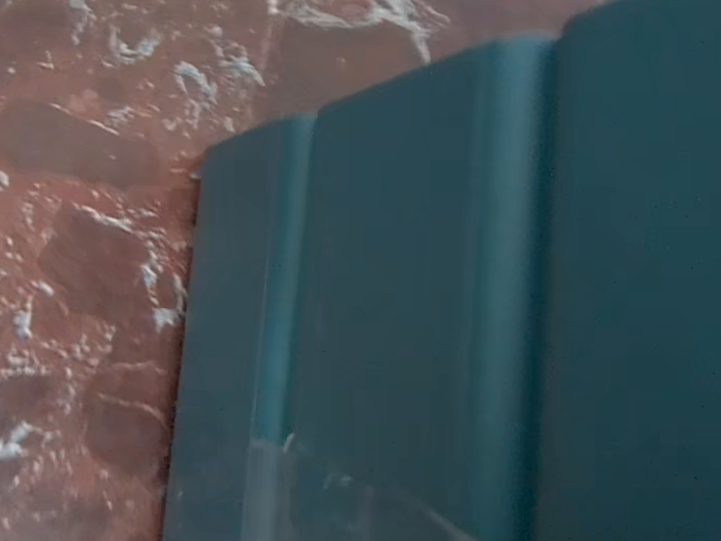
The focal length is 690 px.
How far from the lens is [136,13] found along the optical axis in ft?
0.742

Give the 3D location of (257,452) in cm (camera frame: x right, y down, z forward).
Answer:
(-2.7, 4.2, 17.6)

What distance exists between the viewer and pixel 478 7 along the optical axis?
0.320 m

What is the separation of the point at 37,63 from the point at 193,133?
56 millimetres

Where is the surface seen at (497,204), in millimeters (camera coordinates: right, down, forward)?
(22, -11, 116)

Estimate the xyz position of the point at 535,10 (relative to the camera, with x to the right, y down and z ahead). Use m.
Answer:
(0.086, -0.122, 0.344)

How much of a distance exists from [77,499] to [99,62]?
0.133 meters

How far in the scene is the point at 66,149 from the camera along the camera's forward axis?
0.214m

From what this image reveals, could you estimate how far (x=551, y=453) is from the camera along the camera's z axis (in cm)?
10.7

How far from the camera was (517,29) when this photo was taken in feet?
1.101

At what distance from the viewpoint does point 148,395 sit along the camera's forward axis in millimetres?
231

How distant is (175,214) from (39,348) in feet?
0.199

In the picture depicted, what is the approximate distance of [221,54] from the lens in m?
0.244

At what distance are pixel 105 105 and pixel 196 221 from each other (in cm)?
4.8

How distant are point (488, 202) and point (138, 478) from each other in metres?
0.166

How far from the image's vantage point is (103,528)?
0.223m

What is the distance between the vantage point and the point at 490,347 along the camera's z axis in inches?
4.49
